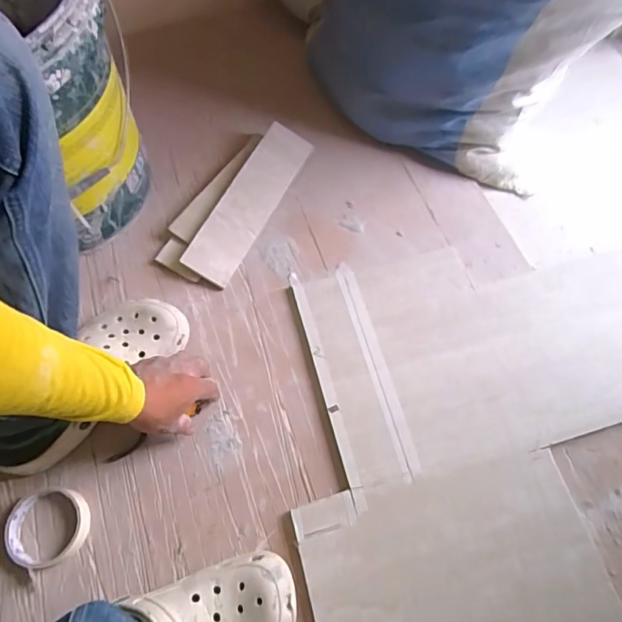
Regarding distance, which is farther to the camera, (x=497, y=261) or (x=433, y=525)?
(x=497, y=261)

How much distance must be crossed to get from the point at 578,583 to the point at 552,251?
44.6cm

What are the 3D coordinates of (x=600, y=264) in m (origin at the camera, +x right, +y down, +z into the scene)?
(0.441, -0.071, 0.726)

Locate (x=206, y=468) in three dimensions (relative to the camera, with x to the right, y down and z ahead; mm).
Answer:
(-128, 194, 585)

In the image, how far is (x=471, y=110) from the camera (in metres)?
0.683

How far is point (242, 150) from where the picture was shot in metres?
0.766

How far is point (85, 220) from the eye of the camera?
64.1cm

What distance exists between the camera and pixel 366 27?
0.696 meters

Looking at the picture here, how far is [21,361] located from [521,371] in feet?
1.839

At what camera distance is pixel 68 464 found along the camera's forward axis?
58.8 centimetres

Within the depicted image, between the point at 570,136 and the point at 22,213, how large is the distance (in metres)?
0.861

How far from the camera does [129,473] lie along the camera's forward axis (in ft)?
1.909

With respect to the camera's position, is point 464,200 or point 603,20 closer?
point 603,20

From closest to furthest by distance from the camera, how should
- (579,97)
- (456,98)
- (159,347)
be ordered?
(159,347) < (456,98) < (579,97)

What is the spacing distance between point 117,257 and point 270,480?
0.392 m

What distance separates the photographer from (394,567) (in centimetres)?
53.1

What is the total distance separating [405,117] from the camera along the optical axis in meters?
0.724

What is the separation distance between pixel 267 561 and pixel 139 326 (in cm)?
31.7

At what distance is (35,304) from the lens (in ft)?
1.312

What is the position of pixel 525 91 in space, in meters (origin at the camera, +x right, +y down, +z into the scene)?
(0.300, -0.306, 0.665)

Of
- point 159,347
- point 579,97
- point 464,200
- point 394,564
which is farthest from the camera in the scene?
point 579,97

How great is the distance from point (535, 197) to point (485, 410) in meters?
0.382
